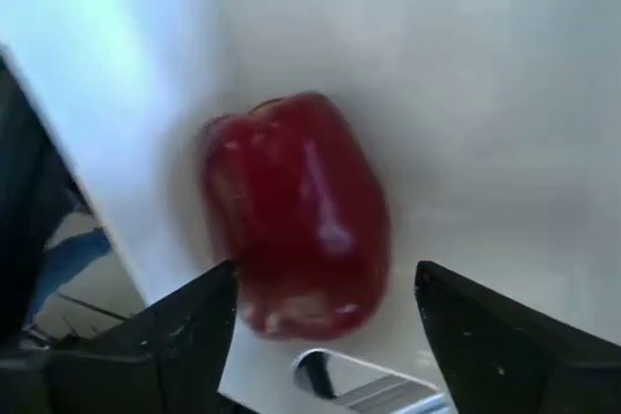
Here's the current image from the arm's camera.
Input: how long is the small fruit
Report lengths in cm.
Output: about 7.7 cm
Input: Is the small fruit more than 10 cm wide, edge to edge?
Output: no
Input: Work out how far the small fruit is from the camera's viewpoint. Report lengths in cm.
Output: about 10.8 cm
